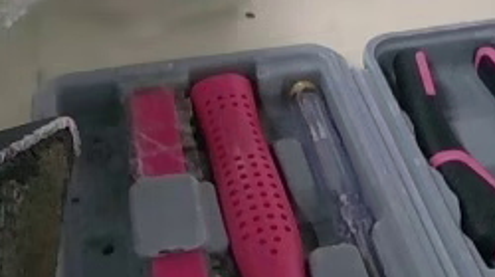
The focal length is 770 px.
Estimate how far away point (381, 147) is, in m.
0.268
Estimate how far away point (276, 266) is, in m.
0.231
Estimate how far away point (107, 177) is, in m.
0.267
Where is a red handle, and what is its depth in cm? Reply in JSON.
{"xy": [266, 244], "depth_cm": 23.6}
